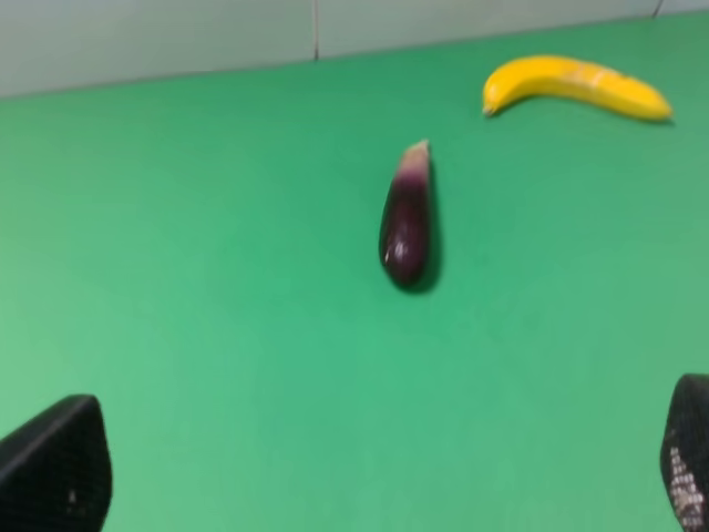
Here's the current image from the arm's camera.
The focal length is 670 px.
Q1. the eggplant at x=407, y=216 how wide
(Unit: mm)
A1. approximately 38 millimetres

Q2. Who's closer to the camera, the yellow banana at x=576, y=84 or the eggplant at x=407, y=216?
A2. the eggplant

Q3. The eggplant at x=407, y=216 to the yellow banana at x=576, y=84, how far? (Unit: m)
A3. approximately 0.261 metres

